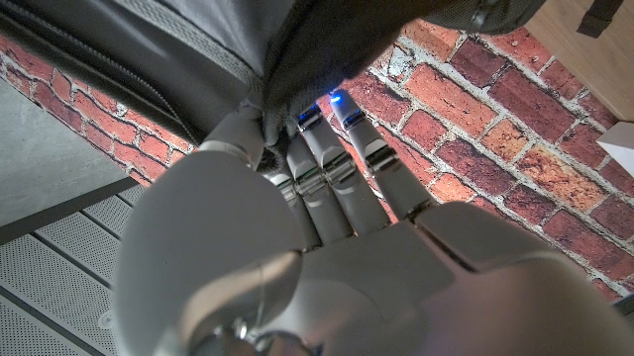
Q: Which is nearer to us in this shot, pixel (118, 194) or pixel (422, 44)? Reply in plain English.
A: Pixel (422, 44) is nearer.
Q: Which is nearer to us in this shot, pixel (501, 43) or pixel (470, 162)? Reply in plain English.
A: Pixel (501, 43) is nearer.
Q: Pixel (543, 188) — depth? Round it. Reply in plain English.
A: The camera is 0.48 metres from pixel (543, 188).
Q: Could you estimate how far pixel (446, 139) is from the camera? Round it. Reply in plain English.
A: That's 0.48 metres.
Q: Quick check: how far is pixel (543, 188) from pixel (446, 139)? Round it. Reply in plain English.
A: ~0.24 metres
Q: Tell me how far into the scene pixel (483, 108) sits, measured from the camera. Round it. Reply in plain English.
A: Approximately 0.45 metres.
